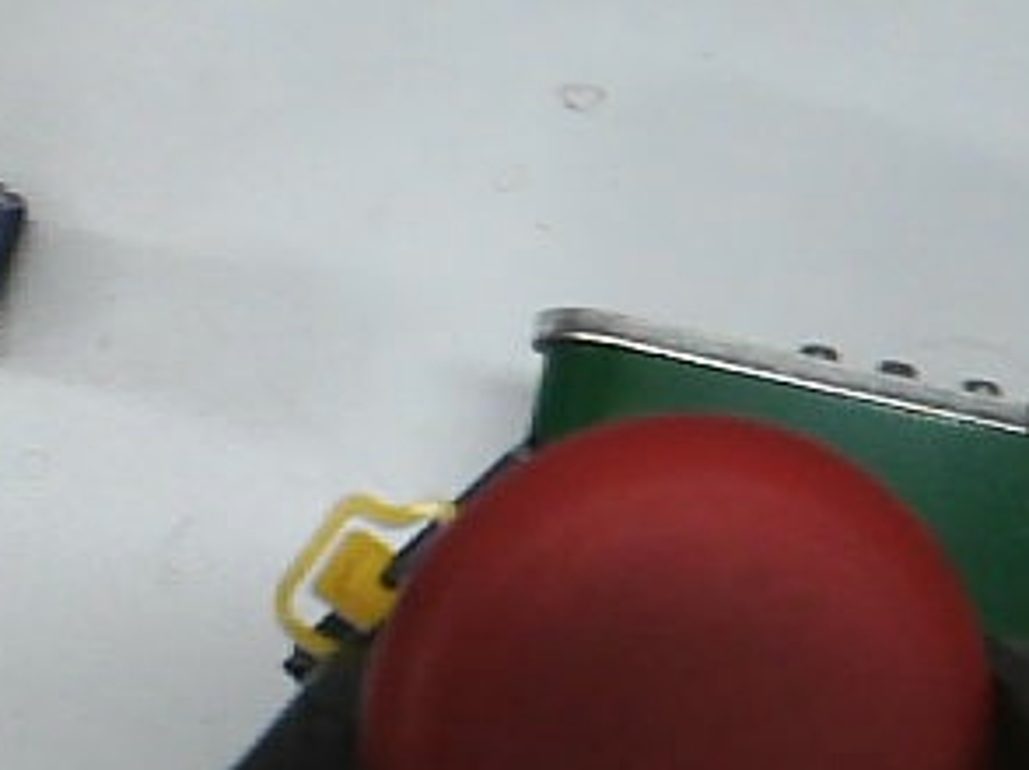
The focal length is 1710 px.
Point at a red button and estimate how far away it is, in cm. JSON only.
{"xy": [680, 698], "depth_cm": 10.3}
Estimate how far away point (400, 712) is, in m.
0.102
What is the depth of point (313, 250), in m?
0.335
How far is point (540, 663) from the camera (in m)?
0.102
